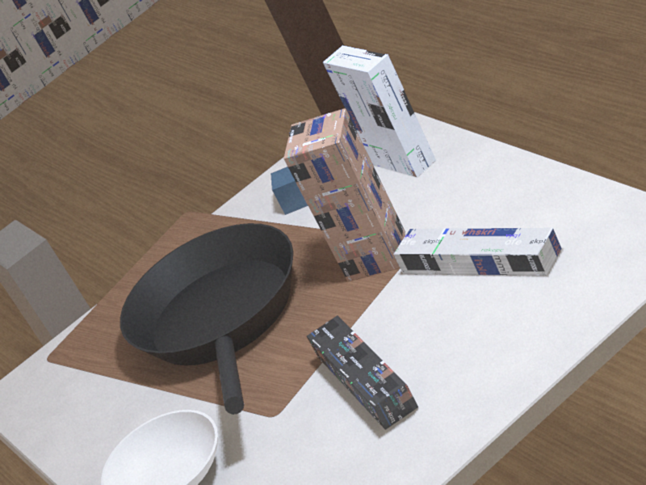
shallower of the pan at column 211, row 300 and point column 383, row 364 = Point column 383, row 364
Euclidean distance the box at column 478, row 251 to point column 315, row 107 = 8 feet
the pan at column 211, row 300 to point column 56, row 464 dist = 1 foot
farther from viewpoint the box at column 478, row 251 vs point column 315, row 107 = Point column 315, row 107
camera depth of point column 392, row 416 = 6 feet
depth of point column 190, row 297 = 7 feet
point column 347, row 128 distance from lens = 6 feet
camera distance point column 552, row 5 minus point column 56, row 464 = 7 feet
